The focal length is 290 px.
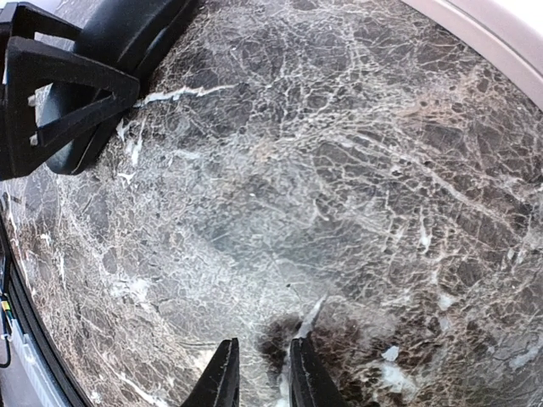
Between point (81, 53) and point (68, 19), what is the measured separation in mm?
277

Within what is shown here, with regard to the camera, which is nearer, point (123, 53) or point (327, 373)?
point (327, 373)

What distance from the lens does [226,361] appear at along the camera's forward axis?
76 millimetres

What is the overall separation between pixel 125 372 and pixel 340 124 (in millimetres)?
176

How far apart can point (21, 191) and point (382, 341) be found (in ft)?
1.272

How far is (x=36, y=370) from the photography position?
214mm

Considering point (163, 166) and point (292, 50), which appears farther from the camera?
point (163, 166)

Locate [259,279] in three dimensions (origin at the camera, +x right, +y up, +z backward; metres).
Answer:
(-0.002, -0.028, -0.107)

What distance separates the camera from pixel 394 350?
3.18 inches

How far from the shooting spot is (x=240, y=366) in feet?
0.350

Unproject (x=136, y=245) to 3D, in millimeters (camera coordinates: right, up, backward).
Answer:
(-68, -22, -143)

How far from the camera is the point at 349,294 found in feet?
0.298

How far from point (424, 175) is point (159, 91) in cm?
14.0

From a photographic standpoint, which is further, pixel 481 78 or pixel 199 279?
pixel 199 279

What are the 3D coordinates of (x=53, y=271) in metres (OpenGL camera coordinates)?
(-0.178, -0.057, -0.198)

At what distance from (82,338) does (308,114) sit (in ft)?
0.685

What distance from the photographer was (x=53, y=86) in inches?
5.79

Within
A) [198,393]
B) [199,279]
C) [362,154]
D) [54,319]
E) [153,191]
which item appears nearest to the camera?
[198,393]

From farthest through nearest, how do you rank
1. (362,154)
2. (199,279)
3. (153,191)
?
1. (153,191)
2. (199,279)
3. (362,154)

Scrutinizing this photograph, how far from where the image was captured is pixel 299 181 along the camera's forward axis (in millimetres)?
104

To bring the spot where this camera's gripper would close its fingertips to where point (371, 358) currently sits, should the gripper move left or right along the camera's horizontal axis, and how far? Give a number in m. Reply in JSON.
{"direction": "right", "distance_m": 0.036}

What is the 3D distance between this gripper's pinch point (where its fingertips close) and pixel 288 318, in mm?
15

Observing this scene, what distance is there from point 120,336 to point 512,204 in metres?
0.196

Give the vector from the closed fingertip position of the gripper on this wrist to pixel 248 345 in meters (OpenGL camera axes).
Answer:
(-0.007, -0.004, -0.013)

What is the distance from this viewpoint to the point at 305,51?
10.8 centimetres

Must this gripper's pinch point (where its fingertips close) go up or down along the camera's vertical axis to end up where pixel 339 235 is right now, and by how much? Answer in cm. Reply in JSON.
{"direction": "up", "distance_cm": 4.2}

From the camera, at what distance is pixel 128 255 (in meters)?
0.146
